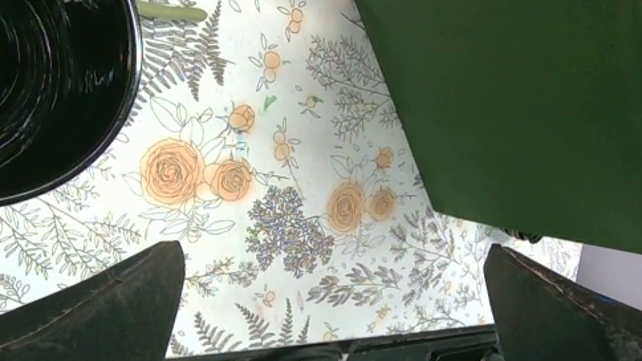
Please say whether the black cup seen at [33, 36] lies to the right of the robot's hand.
nope

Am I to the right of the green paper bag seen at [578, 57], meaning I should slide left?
nope

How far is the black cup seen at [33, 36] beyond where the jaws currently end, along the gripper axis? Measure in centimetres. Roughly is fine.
Roughly 9 centimetres ahead of the tips.

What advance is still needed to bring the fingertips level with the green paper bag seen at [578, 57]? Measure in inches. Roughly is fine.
That'd be 6 inches.

